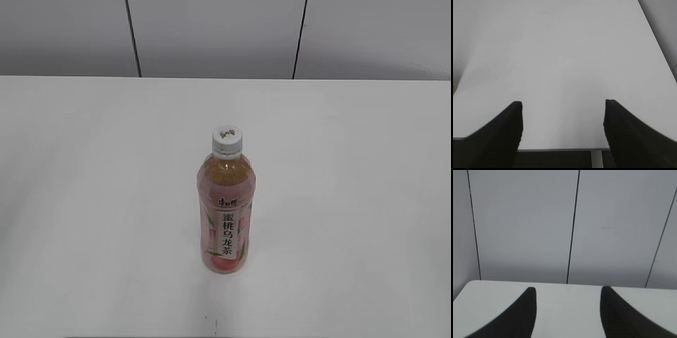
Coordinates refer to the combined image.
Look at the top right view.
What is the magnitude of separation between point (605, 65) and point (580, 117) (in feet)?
0.512

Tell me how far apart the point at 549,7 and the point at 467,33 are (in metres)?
0.270

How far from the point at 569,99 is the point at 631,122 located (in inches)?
11.75

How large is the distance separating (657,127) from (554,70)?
0.257 meters

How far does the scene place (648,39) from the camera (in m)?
0.487

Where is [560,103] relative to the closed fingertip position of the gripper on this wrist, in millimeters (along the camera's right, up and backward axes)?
(-10, -33, -258)

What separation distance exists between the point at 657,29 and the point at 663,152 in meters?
0.576

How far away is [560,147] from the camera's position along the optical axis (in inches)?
12.85

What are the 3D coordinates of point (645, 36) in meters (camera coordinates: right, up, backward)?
(0.228, 0.117, -0.494)

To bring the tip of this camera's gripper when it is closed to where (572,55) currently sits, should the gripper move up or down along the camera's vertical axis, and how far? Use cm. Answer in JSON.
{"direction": "up", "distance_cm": 8.4}

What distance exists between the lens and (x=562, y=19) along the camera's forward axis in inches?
21.73

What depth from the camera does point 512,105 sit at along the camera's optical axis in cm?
10.8

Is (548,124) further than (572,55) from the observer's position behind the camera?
No

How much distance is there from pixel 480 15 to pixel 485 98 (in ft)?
1.070

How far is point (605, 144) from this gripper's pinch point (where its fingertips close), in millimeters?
242

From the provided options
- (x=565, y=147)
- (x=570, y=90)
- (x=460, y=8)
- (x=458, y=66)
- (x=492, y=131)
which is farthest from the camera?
(x=460, y=8)

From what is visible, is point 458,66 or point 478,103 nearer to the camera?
point 478,103

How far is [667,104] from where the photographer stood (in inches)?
14.59

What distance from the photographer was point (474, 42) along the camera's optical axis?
49.6cm

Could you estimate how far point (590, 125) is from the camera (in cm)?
34.9

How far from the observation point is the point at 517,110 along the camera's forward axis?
0.106 metres

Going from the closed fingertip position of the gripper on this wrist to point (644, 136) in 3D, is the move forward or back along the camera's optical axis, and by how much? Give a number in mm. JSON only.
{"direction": "back", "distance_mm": 46}

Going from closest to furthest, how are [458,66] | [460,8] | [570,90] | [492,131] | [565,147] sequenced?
1. [492,131]
2. [565,147]
3. [570,90]
4. [458,66]
5. [460,8]

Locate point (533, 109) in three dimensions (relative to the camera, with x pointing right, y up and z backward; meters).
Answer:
(-0.071, -0.070, -0.372)

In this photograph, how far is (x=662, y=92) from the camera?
15.26 inches

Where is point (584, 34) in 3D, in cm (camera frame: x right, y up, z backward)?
(5.4, 12.6, -50.6)

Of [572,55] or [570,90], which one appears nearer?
[570,90]
